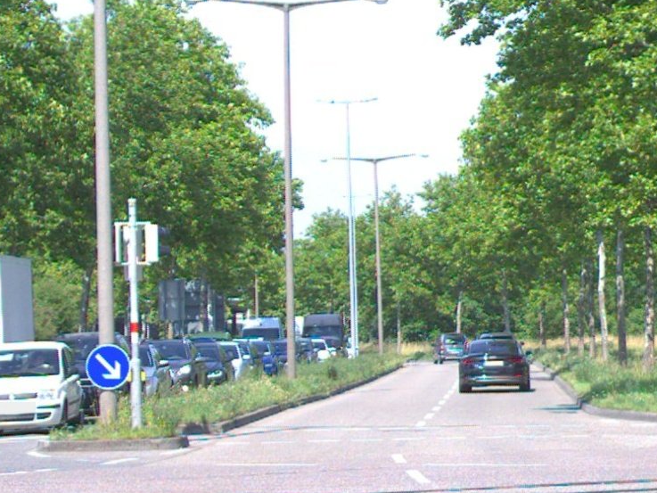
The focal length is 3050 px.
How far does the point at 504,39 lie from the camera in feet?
191

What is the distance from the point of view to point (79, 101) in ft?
246

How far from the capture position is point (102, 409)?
5065cm

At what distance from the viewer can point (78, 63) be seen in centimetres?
7634

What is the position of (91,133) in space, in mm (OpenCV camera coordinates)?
(-5870, -2776, 76383)

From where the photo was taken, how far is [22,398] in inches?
1938

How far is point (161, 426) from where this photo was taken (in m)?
41.3

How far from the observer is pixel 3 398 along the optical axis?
4939 cm

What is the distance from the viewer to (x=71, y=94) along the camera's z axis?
247 ft

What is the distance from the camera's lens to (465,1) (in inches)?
2278
